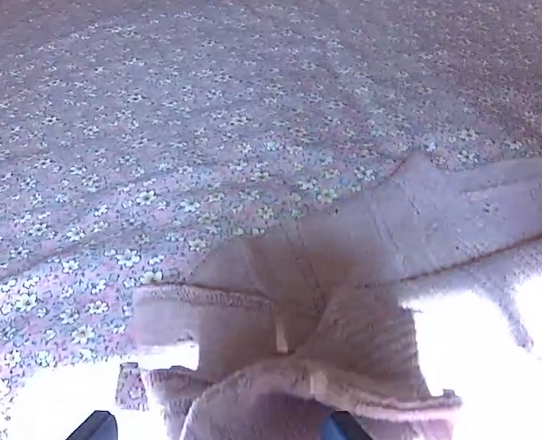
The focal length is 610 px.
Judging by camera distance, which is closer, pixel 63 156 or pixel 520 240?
pixel 520 240

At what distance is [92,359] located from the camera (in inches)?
11.23

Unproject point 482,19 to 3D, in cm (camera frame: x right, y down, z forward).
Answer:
(20.7, -19.7, 54.7)

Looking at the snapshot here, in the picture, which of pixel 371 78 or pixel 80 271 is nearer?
pixel 80 271

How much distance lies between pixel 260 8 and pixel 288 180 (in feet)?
0.992

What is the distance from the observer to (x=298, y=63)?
502mm

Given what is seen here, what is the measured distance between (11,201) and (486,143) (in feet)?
1.070

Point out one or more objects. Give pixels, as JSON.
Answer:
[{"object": "bunched sleeve", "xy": [268, 407]}]

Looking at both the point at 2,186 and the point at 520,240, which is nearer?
the point at 520,240

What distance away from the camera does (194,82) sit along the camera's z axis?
496mm

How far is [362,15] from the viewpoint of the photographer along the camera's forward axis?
0.571 metres

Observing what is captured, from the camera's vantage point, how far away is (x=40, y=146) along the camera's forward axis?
45.3cm

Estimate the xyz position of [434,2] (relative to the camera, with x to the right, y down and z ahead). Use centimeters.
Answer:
(17.0, -22.6, 58.6)

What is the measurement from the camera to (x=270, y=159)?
396mm

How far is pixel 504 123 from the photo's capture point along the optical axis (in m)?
0.405

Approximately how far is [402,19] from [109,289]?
395 mm

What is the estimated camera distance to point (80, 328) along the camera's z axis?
0.301 metres

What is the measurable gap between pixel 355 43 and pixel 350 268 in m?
0.286
